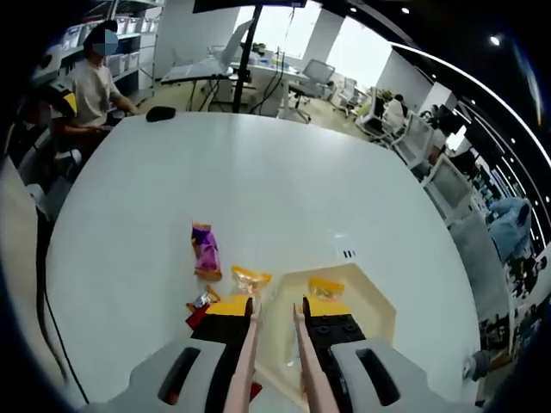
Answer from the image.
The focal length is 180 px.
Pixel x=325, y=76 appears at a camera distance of 199.5 centimetres.
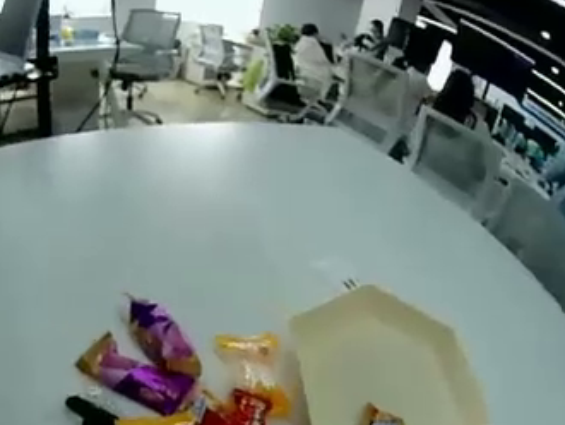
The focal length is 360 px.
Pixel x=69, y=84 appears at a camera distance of 199.9 centimetres.
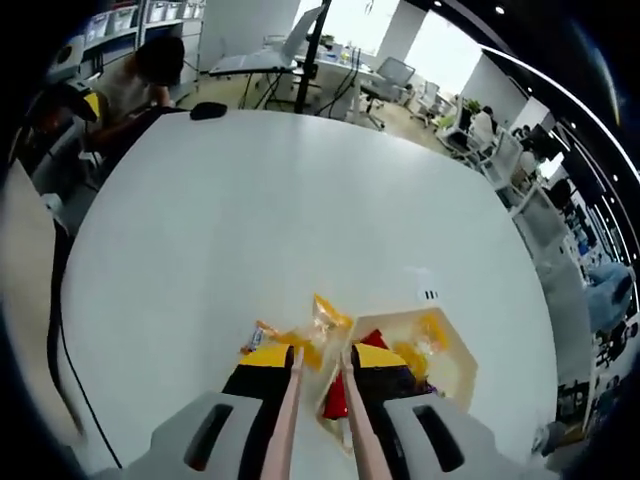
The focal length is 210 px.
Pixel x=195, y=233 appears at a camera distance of 24.1 centimetres.
